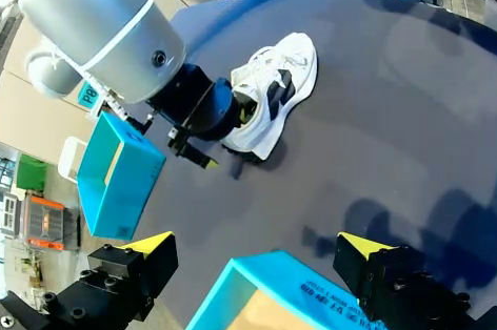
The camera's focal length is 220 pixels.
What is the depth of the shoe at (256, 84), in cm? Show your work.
Actual size ≈ 13.1 cm
Edges: (234, 69), (291, 108)
Apparent size = √((291 - 234)² + (108 - 69)²) = 69 px
Depth = focal length · actual size / apparent size = 220 · 13.1 / 69 = 41.8 cm
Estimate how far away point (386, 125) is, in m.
0.33
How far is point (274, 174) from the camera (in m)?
0.41
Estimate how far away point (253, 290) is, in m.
0.34
